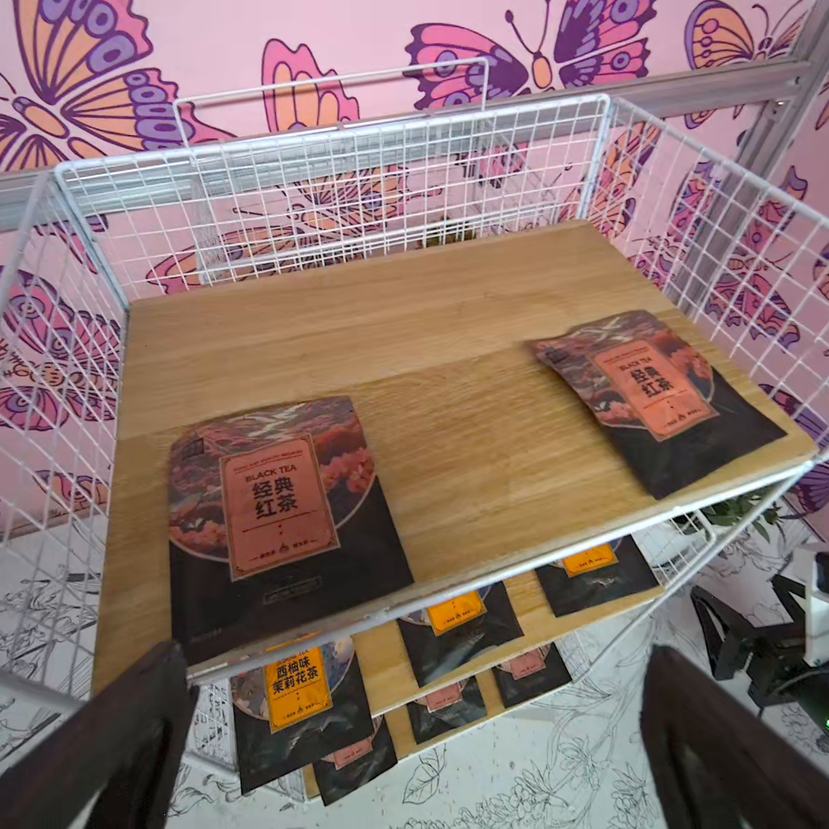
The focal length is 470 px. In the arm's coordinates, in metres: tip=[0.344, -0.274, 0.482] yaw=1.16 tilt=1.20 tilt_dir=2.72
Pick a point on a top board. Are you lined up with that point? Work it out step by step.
Top board: pixel (421, 344)
Spot straight below the gripper: (411, 722)
Error right in the picture ≈ 0.004 m
Error up in the picture ≈ 0.157 m
Picture right, in the arm's axes = (cos(yaw), sin(yaw)) = (cos(1.16), sin(1.16)) = (0.399, 0.917)
Picture up, in the arm's axes = (-sin(yaw), cos(yaw)) = (-0.917, 0.399)
Move = error right * picture right + error up * picture up = 0.004 * (0.399, 0.917) + 0.157 * (-0.917, 0.399) = (-0.142, 0.066) m
New position = tip + move = (0.344, -0.274) + (-0.142, 0.066) = (0.202, -0.208) m
Distance to move = sqrt((-0.142)^2 + 0.066^2) = 0.157 m
Lined up (within 0.02 m)? 0.157 >= 0.02, so no
